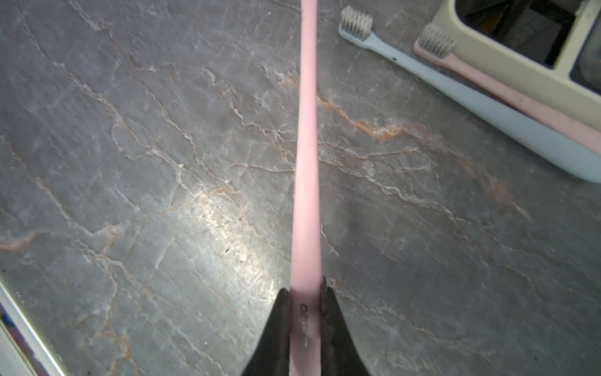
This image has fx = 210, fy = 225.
How far away does the surface at [274, 84] sit from the point where this was shot, in cm? Digits only. Answer: 14.4
Identify whichever of the table @ [129, 195] and the toothbrush holder @ [481, 46] lies farther from the camera. Answer: table
Depth reading at the surface at [452, 275], in cm? Digits only. Answer: 13.3
What's the range from the camera to the surface at [221, 159], in cm? Digits only. Answer: 14.4
